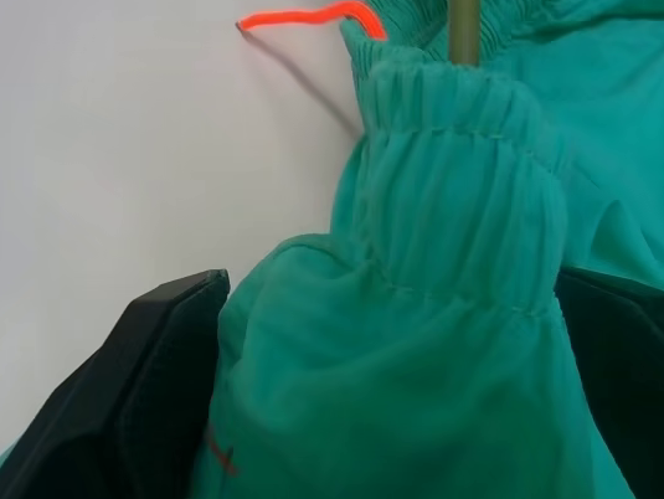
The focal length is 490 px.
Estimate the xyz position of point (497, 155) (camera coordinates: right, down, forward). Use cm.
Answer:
(2.5, -1.4, 7.2)

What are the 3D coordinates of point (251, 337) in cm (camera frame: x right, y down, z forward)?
(-1.3, 1.4, 7.7)

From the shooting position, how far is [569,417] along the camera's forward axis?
0.240 feet

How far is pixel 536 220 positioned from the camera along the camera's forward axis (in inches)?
2.89

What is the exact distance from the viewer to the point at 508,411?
71mm

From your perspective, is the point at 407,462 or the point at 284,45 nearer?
the point at 407,462

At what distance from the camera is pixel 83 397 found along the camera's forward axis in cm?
6.2

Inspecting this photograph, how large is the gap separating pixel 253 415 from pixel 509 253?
0.045 meters

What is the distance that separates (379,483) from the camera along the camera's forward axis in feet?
0.222

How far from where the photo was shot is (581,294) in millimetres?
79

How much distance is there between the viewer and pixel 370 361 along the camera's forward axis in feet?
0.229

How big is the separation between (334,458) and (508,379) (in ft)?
0.091

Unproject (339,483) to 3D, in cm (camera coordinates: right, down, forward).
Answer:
(0.1, 3.2, 6.7)

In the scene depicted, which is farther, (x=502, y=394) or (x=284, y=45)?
(x=284, y=45)

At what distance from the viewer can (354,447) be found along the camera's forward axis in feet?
0.221

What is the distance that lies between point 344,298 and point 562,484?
4.3cm

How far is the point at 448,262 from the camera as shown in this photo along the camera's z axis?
0.073 meters

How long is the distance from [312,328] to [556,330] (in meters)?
0.038

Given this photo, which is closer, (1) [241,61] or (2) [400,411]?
(2) [400,411]

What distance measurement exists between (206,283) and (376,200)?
31 millimetres
